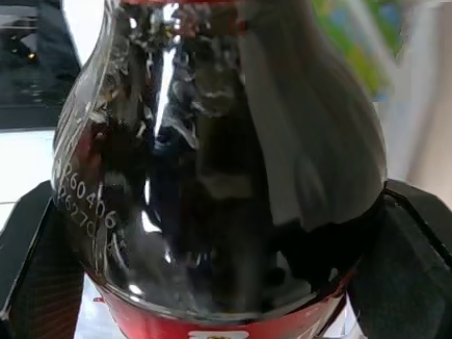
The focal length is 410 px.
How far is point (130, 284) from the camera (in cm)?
6.6
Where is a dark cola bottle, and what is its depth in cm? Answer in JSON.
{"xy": [182, 123], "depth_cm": 6.0}
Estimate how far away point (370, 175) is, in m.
0.07
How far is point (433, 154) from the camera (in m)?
0.14
